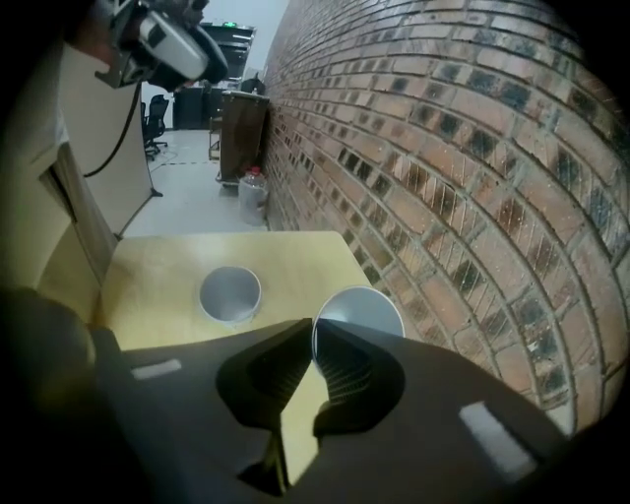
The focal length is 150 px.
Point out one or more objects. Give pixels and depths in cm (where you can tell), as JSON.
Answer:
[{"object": "brick wall", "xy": [444, 177], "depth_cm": 20.0}, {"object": "yellow desk", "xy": [158, 272]}, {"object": "held cup", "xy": [359, 303], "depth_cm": 12.4}]

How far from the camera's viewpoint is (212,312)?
0.156 meters

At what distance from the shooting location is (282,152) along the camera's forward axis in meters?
0.964

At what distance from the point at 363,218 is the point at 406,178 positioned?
147 mm

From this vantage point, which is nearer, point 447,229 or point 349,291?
point 349,291

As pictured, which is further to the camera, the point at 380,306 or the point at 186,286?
the point at 186,286

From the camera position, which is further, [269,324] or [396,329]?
[269,324]

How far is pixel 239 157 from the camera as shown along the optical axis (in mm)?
1295

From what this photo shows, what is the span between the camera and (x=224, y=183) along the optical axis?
1447 millimetres

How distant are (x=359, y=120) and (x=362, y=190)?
213 millimetres

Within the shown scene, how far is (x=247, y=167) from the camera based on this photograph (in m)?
1.416

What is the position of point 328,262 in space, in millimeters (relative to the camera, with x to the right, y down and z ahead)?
(34, 42, 376)

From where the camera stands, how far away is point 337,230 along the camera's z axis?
1.605 ft

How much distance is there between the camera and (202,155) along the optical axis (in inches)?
80.51

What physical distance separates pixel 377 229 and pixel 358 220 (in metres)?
0.070

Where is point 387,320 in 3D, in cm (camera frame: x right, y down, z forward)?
(6.3, 6.5, 11.5)

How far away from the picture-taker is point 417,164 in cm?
23.9

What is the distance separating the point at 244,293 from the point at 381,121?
46.8 centimetres
